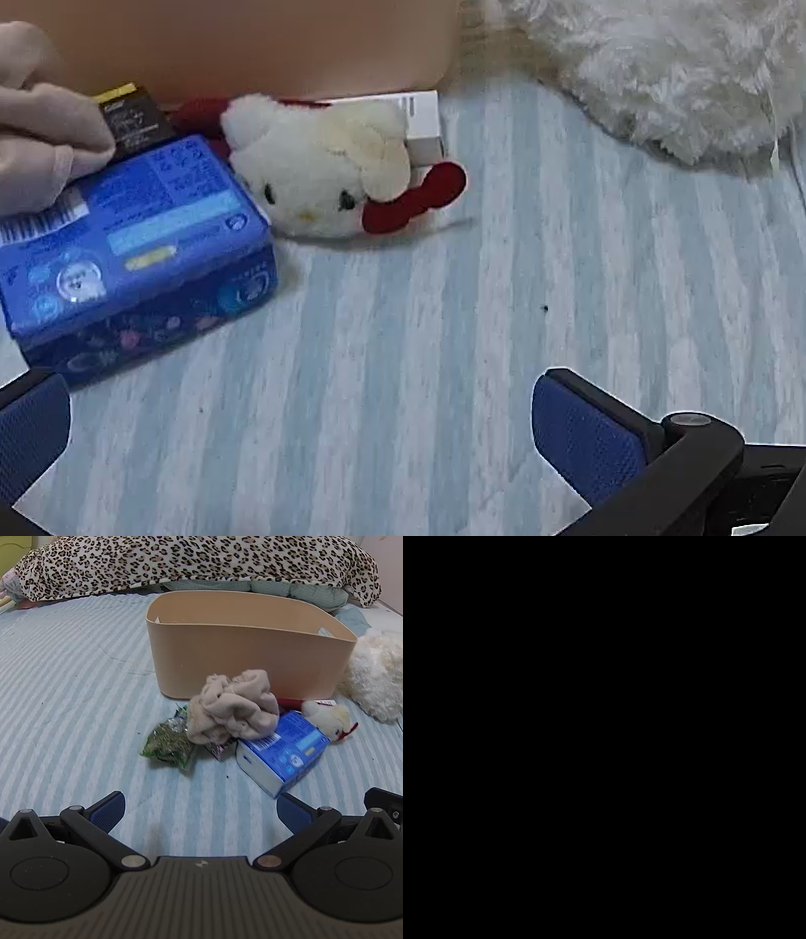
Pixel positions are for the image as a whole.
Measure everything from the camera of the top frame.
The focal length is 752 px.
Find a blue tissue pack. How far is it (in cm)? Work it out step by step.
Pixel: (135, 252)
Edges: (3, 316), (254, 205)
Span in the image = √((254 − 3)² + (316 − 205)²) = 274 px
True span ≈ 9.1 cm
Distance = focal length × true span / span in the image = 752 × 9.1 / 274 = 25.0 cm
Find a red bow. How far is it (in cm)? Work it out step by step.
Pixel: (393, 214)
Edges: (362, 226), (463, 173)
Span in the image = √((463 − 362)² + (226 − 173)²) = 114 px
True span ≈ 4.2 cm
Distance = focal length × true span / span in the image = 752 × 4.2 / 114 = 27.7 cm
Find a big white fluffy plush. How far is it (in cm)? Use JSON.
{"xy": [658, 0], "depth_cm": 26.7}
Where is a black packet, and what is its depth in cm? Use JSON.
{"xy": [135, 117], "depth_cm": 29.7}
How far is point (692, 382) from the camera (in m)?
0.226
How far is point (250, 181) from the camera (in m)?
0.275
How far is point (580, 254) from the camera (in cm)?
26.8
